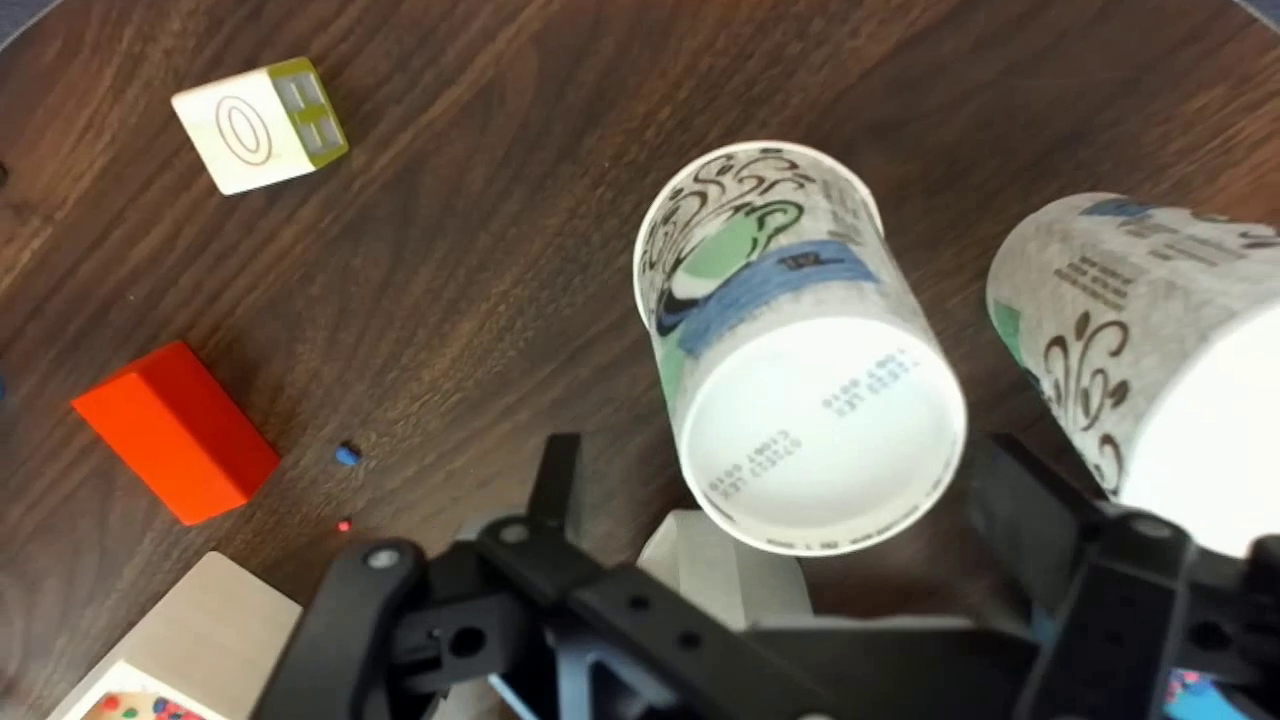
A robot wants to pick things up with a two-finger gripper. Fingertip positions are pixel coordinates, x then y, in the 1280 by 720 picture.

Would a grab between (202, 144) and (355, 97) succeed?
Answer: Yes

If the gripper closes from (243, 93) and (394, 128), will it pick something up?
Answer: No

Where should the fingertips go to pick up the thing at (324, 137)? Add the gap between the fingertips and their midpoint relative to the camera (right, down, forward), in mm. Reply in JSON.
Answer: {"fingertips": [[224, 9], [328, 219]], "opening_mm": 67, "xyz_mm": [-116, -78, 233]}

